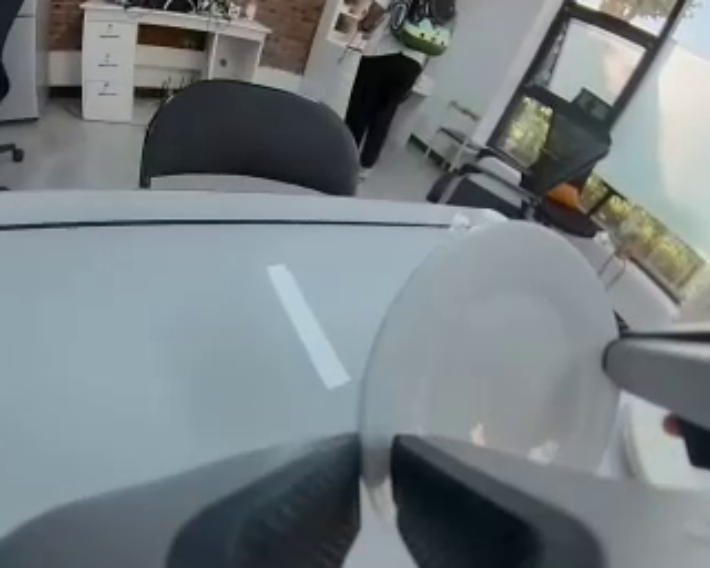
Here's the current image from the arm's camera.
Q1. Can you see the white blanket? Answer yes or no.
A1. No

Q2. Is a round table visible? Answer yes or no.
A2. No

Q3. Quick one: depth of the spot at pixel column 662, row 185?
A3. 187.0 cm

